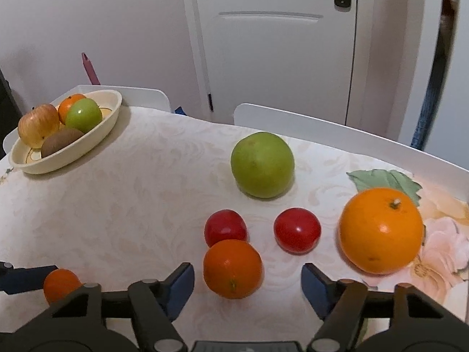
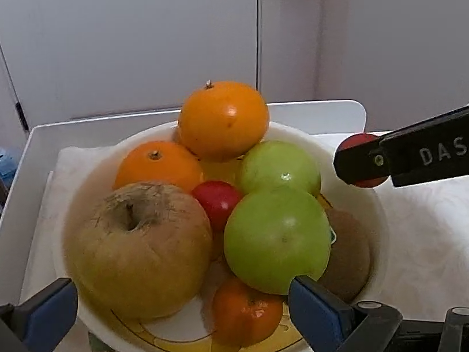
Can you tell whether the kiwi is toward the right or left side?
Right.

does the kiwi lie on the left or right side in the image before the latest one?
Left.

